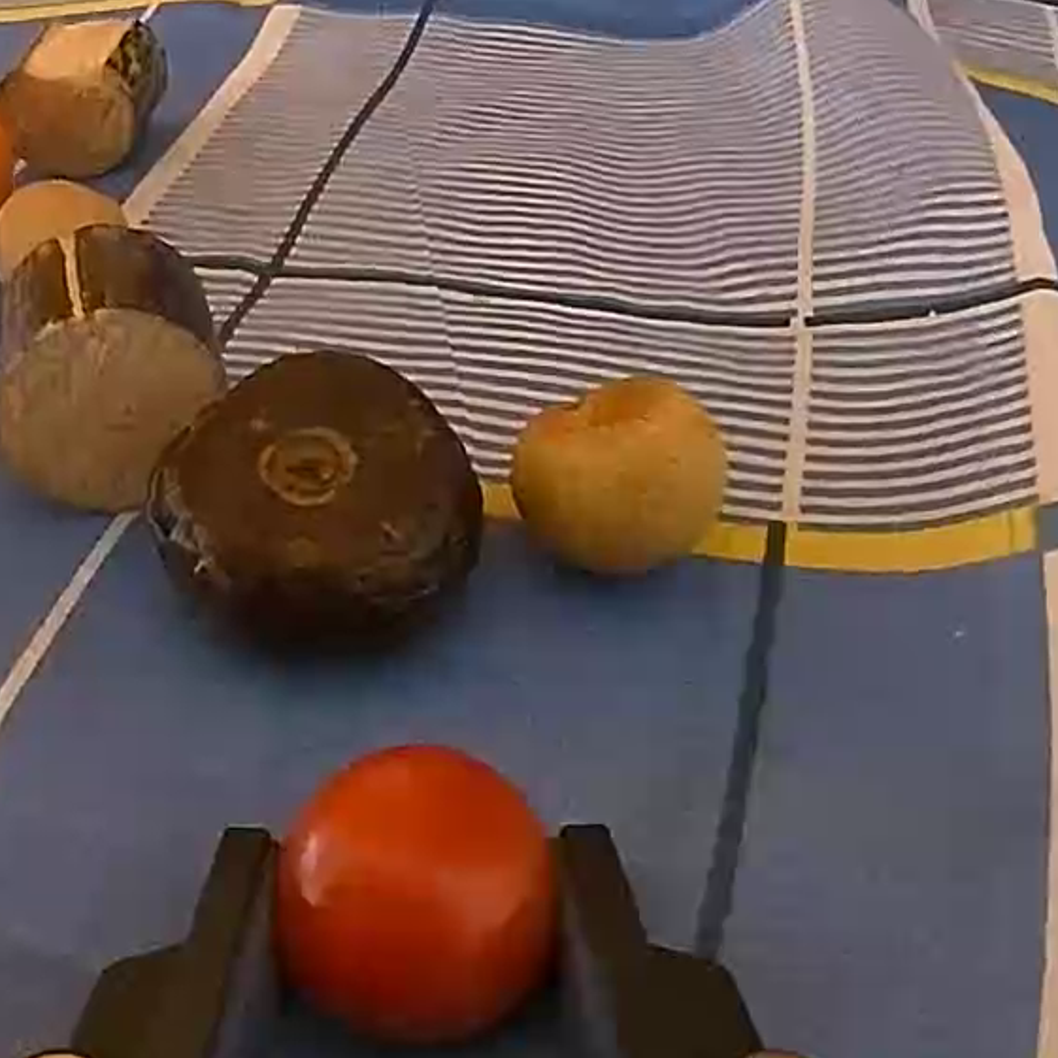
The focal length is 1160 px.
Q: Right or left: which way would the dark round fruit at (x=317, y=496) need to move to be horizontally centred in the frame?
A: right
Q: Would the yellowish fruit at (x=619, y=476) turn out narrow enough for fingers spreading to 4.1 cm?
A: yes
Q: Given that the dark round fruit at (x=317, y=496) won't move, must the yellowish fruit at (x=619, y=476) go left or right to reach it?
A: left
